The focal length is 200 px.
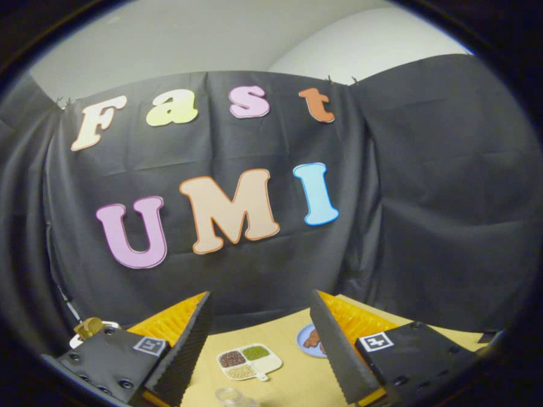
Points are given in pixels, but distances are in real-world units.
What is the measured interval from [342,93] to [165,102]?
102.5 cm

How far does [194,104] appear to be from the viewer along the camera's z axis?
2.326 ft

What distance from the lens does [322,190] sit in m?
0.840

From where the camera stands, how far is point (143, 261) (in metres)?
0.561

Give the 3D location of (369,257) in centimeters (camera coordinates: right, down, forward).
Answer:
(50.1, 30.8, 89.3)

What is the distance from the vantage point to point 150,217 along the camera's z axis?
1.950ft

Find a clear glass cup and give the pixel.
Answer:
(242, 406)

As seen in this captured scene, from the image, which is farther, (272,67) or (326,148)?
(272,67)

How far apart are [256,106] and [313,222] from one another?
638 millimetres

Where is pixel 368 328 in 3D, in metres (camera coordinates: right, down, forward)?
(0.053, 0.075, 0.077)

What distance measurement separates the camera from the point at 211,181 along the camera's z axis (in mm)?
683

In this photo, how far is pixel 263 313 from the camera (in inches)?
26.24

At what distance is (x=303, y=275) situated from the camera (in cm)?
74.1

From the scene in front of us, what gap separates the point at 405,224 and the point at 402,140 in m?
0.522

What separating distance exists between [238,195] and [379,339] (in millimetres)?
679

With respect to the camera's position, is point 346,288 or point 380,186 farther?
point 380,186

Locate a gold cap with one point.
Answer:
(88,327)

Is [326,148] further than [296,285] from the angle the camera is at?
Yes

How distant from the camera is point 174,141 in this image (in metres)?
0.663

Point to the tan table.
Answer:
(297, 384)

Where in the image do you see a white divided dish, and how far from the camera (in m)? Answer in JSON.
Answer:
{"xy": [248, 361], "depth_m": 0.341}
